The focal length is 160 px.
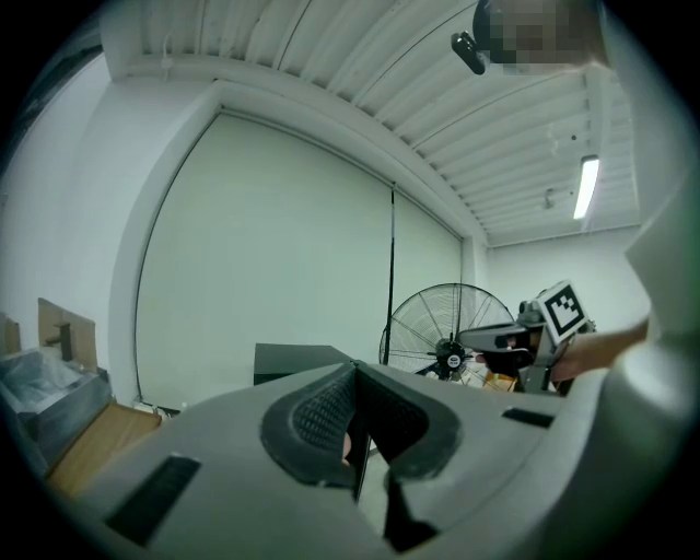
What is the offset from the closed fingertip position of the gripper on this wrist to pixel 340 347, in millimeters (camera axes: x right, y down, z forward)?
(-78, 421, 1018)

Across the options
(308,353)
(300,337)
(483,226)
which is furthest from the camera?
(483,226)

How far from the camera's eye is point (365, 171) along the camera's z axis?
1.387 meters

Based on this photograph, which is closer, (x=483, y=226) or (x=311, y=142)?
(x=311, y=142)

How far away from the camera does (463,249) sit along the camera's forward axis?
2.434 m

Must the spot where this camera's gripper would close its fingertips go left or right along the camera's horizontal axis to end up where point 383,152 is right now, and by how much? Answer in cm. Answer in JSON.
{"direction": "right", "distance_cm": 28.4}

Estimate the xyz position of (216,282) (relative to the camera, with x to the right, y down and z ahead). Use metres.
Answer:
(-0.722, 0.010, 0.745)

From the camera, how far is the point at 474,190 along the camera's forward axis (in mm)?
1670

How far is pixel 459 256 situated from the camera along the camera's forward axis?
2354 mm

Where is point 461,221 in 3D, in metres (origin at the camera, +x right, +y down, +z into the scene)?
(1.537, -0.828, 1.979)

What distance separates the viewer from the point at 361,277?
1.272 m

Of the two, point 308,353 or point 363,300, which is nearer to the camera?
point 308,353

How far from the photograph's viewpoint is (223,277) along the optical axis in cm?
76.9

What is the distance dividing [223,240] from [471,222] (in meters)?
3.006

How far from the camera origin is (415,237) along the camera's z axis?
1712 mm

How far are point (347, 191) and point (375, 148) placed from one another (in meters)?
0.485

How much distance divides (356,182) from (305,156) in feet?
1.548

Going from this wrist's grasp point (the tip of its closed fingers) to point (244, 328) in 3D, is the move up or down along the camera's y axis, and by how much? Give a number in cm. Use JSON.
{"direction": "down", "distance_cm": 21.3}

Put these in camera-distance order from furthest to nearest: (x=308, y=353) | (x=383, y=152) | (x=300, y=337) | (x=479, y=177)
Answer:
(x=479, y=177) → (x=383, y=152) → (x=300, y=337) → (x=308, y=353)

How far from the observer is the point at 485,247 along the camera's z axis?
2658 mm

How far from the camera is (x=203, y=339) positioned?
0.681 meters

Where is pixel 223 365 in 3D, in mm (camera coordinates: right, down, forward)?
(-697, 469, 718)

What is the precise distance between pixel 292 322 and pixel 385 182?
5.046 ft

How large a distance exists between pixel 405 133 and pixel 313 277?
1.600m

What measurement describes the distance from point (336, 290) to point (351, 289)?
0.420 ft

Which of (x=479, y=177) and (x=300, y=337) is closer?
(x=300, y=337)

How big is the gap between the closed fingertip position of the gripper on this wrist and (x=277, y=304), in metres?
0.928
